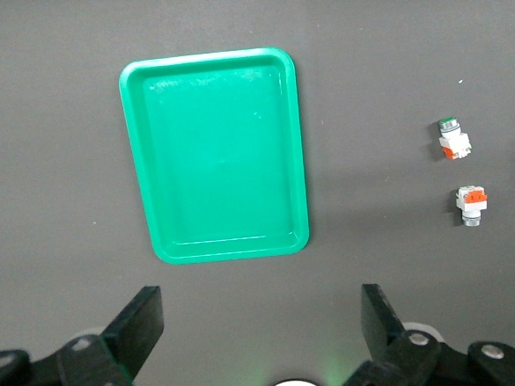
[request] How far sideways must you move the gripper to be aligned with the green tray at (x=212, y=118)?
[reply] Left: 0.11 metres.
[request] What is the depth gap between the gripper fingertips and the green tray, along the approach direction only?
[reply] 0.40 metres.
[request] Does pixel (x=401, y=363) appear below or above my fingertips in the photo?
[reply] Below.
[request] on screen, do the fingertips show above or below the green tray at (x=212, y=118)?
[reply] Below.
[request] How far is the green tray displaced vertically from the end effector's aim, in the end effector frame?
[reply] Up: 0.13 metres.
